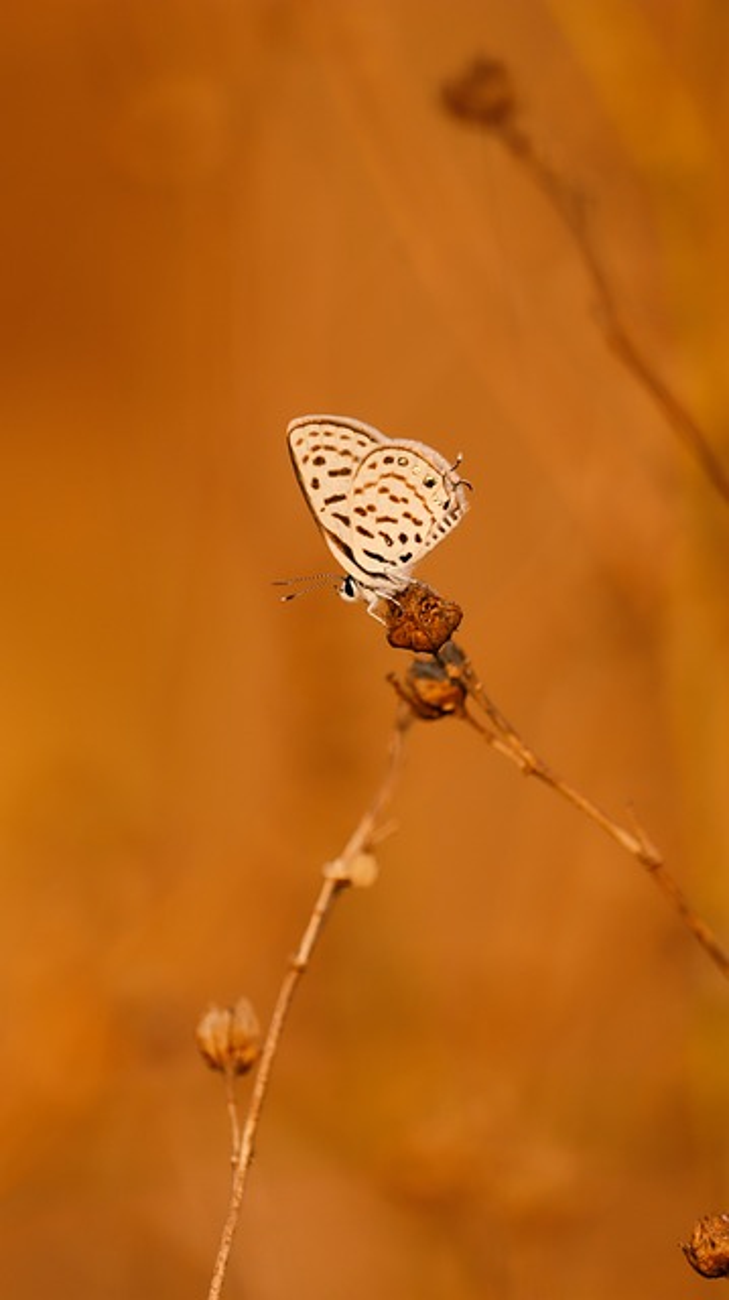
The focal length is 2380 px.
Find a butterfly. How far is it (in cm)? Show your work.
Position in the image: (374, 500)
Opposite edges: (313, 415), (417, 563)
Size in pixels = sqrt((417 - 313)^2 + (563 - 415)^2) = 181 px
True size ≈ 1.5 cm
Distance from the camera = focal length * true size / size in pixels = 2380 * 1.5 / 181 = 19.7 cm
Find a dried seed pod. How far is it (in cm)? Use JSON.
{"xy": [435, 685], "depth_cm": 16.8}
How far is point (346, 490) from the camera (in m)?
0.199
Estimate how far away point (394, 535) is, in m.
0.191
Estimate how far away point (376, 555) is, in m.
0.191
